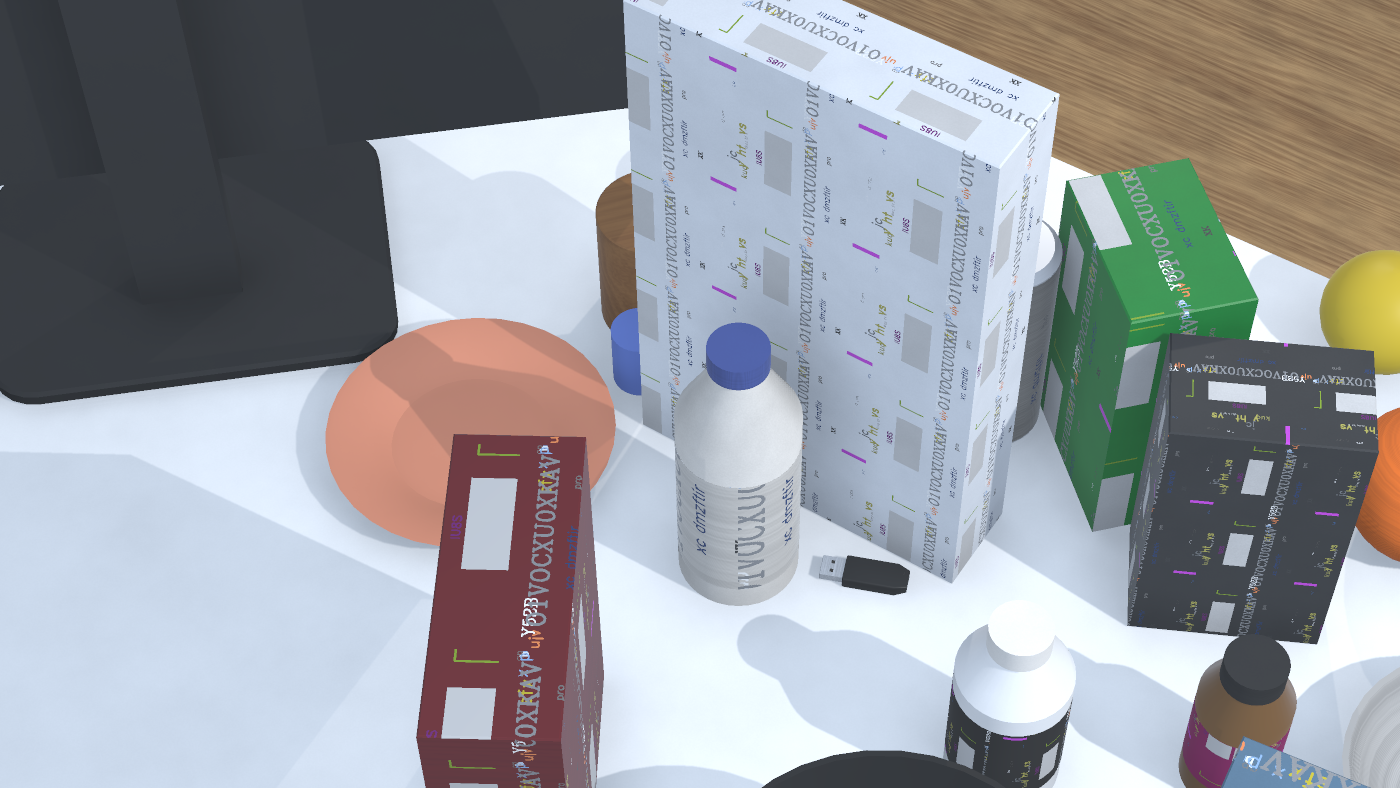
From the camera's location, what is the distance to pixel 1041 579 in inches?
51.25

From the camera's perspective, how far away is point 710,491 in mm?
1223

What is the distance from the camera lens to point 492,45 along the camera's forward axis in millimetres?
1339

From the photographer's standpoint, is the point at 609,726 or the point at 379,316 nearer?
the point at 609,726

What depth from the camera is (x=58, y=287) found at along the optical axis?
4.655 ft

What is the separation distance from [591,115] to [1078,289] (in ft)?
1.218

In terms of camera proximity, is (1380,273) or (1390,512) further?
(1380,273)

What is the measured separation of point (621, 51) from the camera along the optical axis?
135.7 centimetres

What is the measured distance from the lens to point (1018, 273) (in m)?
1.156

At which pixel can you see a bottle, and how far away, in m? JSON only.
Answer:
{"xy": [1011, 698], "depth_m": 1.152}

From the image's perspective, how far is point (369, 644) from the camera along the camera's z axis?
1282 millimetres

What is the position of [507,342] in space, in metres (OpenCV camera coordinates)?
(-0.104, -0.028, 1.387)

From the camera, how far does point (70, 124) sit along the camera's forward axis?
4.377 feet

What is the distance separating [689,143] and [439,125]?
0.248m

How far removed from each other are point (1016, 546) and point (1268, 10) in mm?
1392

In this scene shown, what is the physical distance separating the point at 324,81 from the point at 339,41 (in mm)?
29

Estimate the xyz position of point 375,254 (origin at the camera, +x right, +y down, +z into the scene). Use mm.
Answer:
(-181, -78, 1431)

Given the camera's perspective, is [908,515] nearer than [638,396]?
Yes
